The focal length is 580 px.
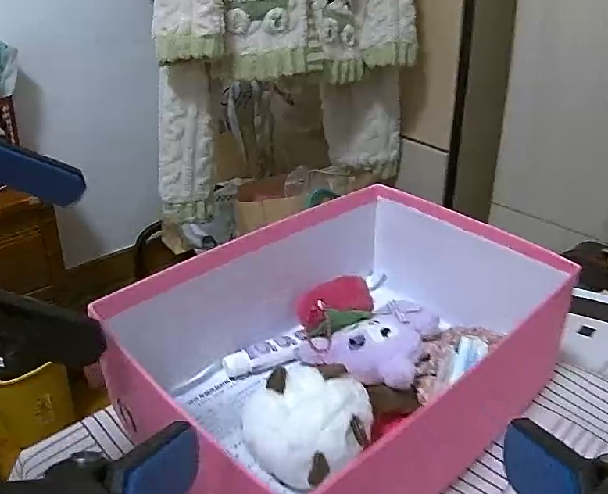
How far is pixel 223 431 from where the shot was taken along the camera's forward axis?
40.2 cm

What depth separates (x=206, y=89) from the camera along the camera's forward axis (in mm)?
1121

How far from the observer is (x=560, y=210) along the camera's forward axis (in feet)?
3.49

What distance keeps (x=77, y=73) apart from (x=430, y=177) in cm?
99.2

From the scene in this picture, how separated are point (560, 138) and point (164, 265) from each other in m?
1.28

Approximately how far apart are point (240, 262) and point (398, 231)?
16.1cm

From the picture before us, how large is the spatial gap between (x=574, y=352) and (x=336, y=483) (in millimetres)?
348

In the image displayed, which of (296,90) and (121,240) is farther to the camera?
(121,240)

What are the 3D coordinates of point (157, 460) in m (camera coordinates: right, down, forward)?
(-0.031, 0.044, 0.113)

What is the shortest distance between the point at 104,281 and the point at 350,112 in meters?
0.96

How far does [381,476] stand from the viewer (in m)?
0.27

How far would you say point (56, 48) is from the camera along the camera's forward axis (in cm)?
141.5

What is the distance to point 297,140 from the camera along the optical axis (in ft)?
5.28

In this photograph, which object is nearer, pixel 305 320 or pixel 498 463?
pixel 498 463

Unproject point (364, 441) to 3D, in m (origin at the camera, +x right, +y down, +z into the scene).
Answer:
(0.036, 0.118, 0.341)

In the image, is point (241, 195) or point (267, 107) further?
point (267, 107)

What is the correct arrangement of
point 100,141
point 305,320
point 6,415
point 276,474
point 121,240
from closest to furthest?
1. point 276,474
2. point 305,320
3. point 6,415
4. point 100,141
5. point 121,240

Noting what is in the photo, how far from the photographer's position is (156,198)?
5.962 feet

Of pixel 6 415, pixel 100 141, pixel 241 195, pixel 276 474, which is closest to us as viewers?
pixel 276 474

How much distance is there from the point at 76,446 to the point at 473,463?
0.957 ft

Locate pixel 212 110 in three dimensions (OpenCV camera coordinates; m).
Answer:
(-0.187, -0.280, 1.164)

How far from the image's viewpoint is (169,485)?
0.12 meters

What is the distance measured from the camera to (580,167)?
1.00 metres
